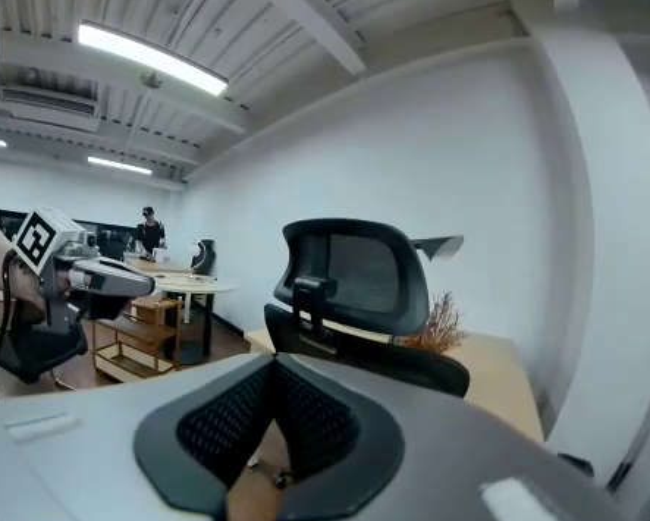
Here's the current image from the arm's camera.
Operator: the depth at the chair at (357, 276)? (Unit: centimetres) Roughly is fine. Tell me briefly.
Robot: It's about 39 centimeters away.
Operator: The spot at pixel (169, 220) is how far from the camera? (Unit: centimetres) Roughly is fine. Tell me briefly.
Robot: I'd estimate 413 centimeters.
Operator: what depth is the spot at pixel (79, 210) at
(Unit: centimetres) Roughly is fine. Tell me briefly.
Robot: The depth is 250 centimeters.
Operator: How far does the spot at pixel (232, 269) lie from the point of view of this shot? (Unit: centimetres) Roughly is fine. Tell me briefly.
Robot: Somewhere near 262 centimeters.
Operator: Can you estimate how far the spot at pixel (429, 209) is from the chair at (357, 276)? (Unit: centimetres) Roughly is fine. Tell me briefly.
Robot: Approximately 121 centimeters.
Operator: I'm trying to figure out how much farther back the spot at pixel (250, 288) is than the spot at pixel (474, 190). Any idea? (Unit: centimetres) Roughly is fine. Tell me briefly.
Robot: Estimated 117 centimeters.
